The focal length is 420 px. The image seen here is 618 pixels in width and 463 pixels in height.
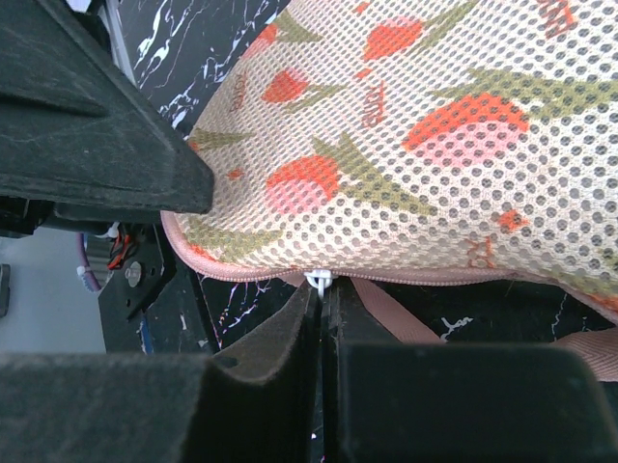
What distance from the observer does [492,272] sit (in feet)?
0.330

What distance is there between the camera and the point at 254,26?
29.1 cm

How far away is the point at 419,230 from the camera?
0.101 meters

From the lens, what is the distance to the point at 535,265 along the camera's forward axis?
0.303ft

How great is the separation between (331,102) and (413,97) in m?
0.030

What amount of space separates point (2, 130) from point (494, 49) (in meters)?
0.125

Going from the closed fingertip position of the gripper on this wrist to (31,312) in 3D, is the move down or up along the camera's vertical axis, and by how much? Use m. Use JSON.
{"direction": "down", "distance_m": 0.076}

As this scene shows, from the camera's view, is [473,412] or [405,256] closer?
[473,412]

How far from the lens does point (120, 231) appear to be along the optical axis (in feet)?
1.155

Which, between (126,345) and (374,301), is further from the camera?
(126,345)

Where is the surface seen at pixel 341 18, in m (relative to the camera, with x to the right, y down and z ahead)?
(0.012, -0.079, 0.155)

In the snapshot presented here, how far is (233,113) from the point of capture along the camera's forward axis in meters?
0.166

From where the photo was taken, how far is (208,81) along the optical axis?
32.1cm

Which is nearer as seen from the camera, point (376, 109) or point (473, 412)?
point (473, 412)

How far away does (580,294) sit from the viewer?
9.1 cm

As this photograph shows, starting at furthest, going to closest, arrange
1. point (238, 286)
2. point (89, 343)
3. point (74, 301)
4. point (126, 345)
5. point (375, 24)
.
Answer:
point (74, 301) > point (89, 343) > point (126, 345) > point (238, 286) > point (375, 24)

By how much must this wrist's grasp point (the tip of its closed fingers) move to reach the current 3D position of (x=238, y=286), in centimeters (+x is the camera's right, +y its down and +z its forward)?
(-4.7, 1.4, 10.3)

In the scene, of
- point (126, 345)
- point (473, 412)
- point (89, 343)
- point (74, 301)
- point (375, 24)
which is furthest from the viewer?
point (74, 301)

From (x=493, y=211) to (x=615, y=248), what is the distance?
0.083 ft

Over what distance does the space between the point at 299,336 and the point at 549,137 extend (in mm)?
70

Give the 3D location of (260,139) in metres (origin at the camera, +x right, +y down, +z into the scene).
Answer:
(-0.016, -0.031, 0.145)

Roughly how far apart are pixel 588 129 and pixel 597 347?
0.237 ft

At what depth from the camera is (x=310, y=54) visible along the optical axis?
0.156 m

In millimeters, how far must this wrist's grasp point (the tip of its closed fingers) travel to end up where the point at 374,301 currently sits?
29

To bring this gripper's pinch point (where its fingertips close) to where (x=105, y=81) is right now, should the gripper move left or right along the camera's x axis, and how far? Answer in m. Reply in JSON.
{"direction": "left", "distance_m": 0.058}

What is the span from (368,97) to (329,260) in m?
0.052

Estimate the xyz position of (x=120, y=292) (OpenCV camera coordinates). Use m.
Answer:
(-0.152, 0.050, 0.352)
